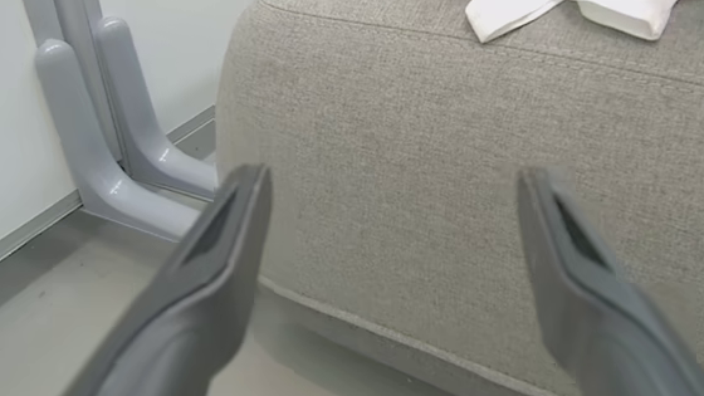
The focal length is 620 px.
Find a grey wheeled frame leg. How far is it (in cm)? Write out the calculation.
Position in the image: (120, 201)
Endpoints: (39, 77), (161, 237)
Size in the image = √((161 - 39)² + (237 - 77)²) = 201 px
Actual size ≈ 18.1 cm
Depth = focal length × actual size / size in the image = 620 × 18.1 / 201 = 55.8 cm
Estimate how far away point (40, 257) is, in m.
0.640
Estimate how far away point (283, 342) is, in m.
0.550
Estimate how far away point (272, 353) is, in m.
0.540
